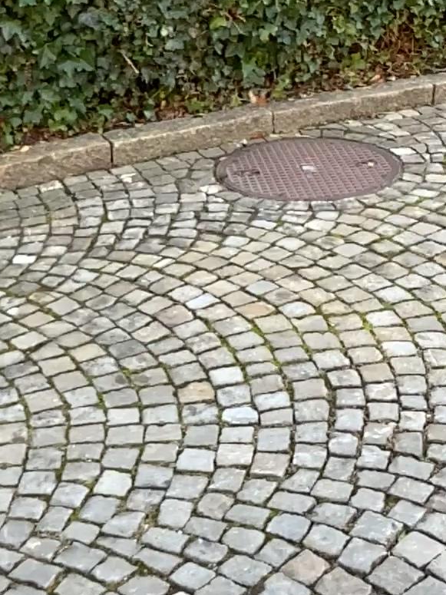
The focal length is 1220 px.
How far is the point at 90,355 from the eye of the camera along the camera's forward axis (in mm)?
3605

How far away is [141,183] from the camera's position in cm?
482

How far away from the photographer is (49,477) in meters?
3.06

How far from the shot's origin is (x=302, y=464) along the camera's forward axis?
9.99ft

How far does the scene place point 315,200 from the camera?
458cm

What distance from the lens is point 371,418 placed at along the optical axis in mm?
3213

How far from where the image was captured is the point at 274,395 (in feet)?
11.0

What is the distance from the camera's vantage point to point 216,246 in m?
4.25
